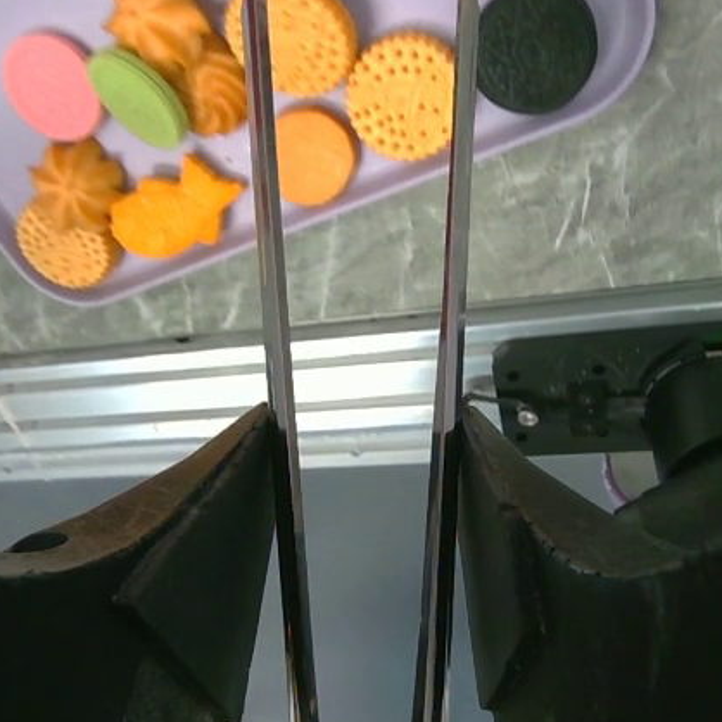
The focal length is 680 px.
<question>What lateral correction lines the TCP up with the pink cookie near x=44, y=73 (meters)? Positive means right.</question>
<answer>-0.140</answer>
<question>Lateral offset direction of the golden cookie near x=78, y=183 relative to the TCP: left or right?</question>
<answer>left</answer>
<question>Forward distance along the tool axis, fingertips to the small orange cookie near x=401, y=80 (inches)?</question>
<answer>6.2</answer>
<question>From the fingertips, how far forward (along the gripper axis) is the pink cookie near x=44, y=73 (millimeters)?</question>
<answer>182</answer>
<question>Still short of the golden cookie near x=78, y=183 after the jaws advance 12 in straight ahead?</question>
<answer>No</answer>
